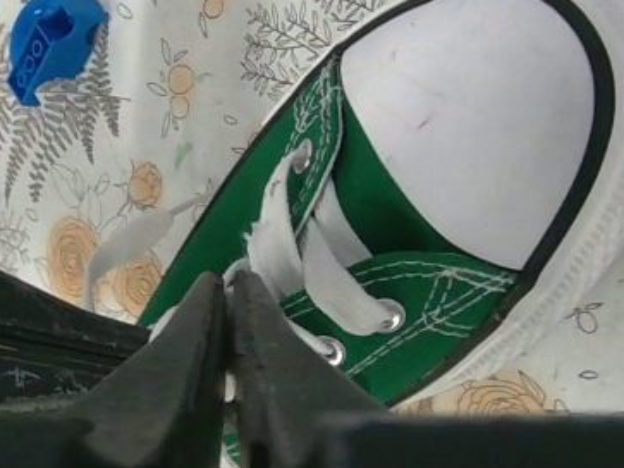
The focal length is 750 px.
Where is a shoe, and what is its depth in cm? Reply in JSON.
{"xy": [432, 202], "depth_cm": 16.5}
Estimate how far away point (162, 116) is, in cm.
28.2
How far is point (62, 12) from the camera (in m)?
0.298
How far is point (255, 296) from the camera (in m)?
0.129
